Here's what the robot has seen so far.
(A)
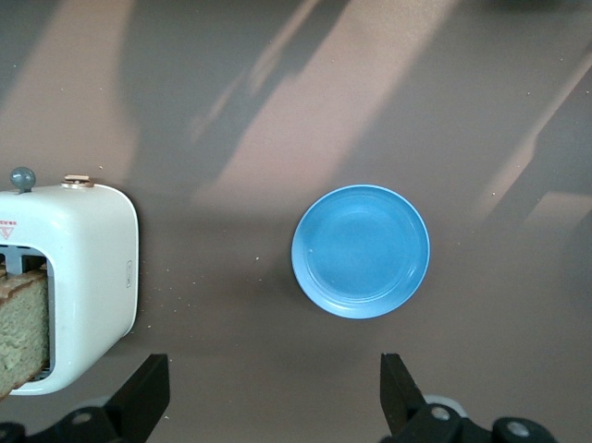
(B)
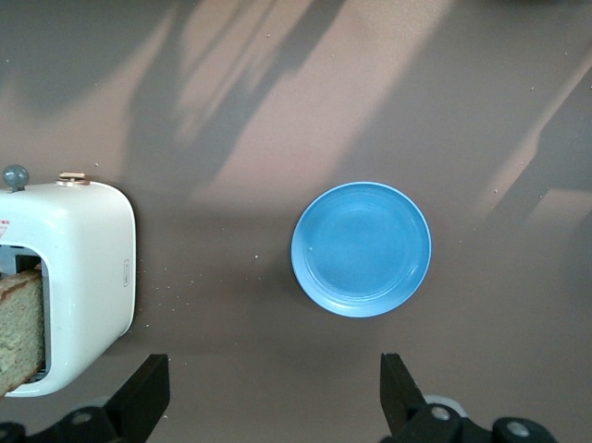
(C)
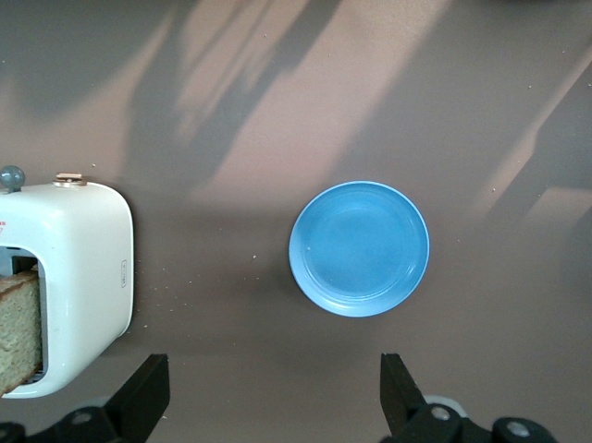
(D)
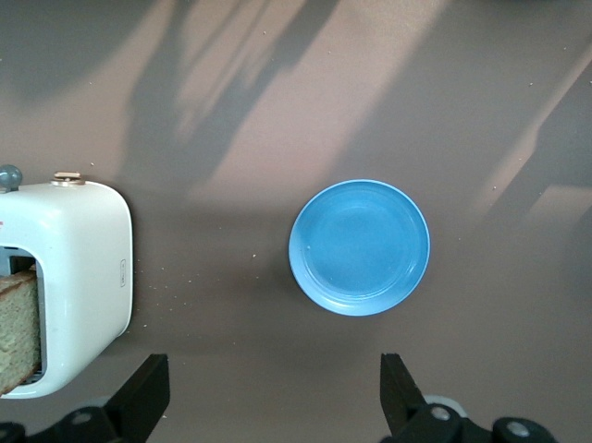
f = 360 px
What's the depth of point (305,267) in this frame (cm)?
52.4 centimetres
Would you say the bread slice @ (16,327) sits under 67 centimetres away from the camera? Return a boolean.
true
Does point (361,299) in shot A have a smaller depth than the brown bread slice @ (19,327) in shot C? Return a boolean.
false
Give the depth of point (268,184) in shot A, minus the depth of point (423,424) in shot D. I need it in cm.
42.1 centimetres
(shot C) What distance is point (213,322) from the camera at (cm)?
54.7 centimetres
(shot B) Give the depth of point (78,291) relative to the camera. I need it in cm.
37.8 centimetres
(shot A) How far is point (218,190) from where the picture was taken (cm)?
51.9 centimetres
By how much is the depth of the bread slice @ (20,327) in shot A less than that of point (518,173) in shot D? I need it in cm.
16.7 centimetres
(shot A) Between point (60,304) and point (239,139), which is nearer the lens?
point (60,304)
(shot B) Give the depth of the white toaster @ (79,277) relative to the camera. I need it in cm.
37.8 centimetres
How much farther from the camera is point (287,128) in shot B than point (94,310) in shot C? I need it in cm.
8.3 centimetres
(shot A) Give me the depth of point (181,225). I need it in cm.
52.6 centimetres
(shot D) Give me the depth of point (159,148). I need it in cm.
49.5 centimetres
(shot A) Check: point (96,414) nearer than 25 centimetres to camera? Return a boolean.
true
